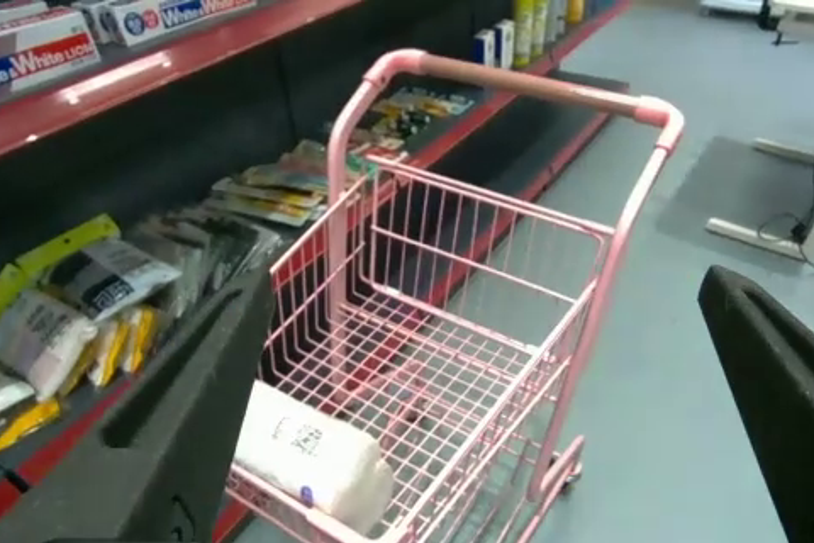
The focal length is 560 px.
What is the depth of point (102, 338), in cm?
86.4
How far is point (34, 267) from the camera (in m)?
0.888
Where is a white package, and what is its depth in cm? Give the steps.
Location: (304, 450)
Endpoints: (295, 495), (334, 418)
Span in the image = √((334 - 295)² + (495 - 418)²) = 86 px
Real span ≈ 7.1 cm
Distance from the camera = focal length × real span / span in the image = 560 × 7.1 / 86 = 46.2 cm
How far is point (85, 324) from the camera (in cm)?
85.1
